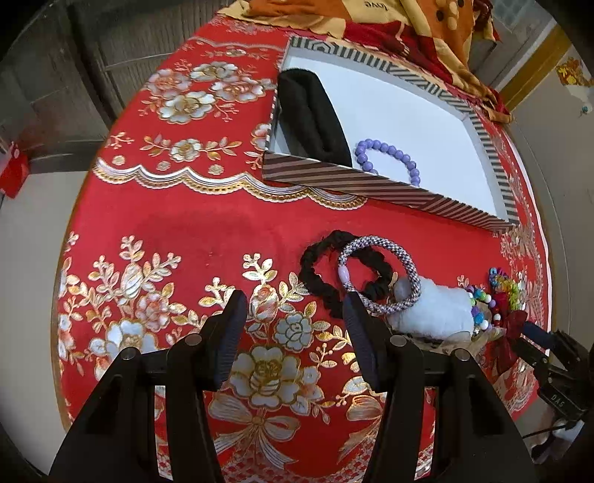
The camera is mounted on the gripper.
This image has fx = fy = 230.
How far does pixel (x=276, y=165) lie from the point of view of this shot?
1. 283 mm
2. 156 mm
2.
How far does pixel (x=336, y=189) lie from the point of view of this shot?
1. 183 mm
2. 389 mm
1.
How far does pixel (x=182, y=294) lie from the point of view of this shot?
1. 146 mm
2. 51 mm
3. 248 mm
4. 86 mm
1.
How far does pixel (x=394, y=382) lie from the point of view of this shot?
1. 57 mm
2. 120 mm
1.
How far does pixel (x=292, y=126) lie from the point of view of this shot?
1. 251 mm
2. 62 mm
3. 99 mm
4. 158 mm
4.
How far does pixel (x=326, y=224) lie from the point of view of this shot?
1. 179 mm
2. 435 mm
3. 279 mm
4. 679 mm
1.
